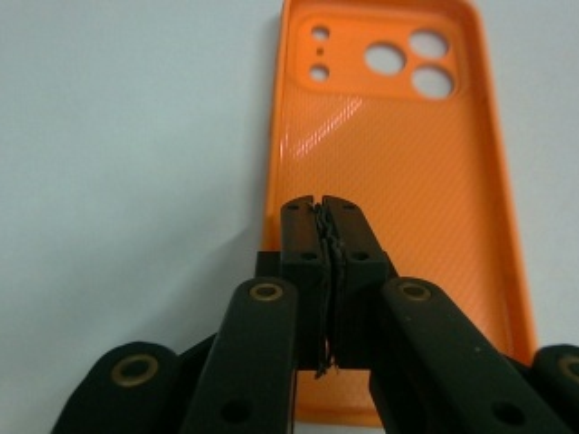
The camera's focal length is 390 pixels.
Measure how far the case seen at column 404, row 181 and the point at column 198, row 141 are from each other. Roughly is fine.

7 cm

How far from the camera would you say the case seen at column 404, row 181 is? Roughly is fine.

13 cm

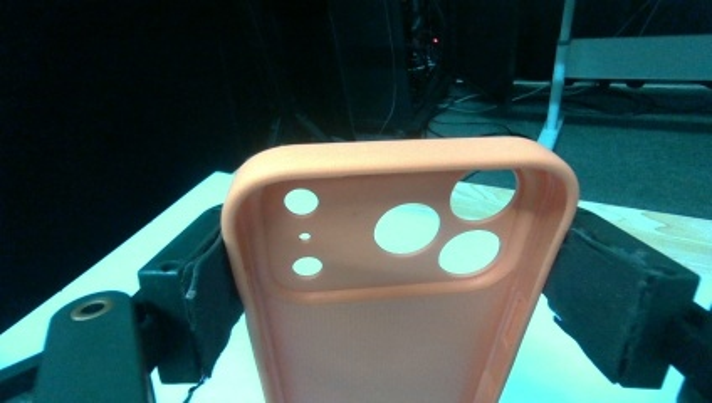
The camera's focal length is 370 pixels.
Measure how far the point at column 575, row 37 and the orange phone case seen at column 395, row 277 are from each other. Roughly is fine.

174 cm

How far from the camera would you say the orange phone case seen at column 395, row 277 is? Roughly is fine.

9 cm

